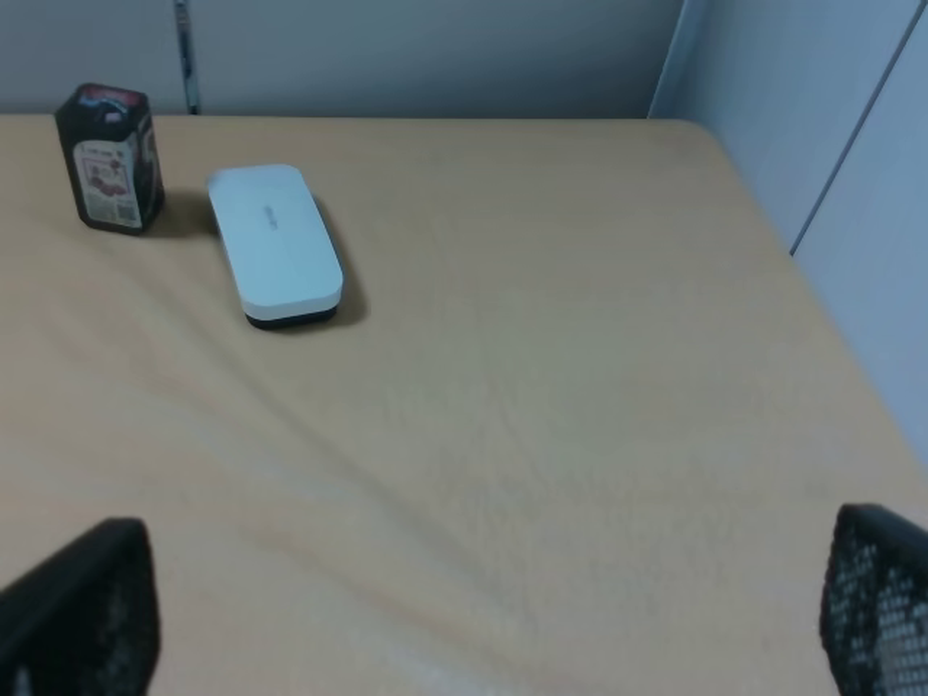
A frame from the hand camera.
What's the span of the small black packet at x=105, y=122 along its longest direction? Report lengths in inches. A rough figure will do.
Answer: 3 inches
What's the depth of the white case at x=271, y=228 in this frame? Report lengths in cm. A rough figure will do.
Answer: 54 centimetres
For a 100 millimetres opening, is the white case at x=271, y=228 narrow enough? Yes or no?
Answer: yes
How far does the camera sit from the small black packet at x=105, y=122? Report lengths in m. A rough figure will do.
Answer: 0.51 metres
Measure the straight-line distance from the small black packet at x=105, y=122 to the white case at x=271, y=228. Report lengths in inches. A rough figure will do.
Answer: 4 inches
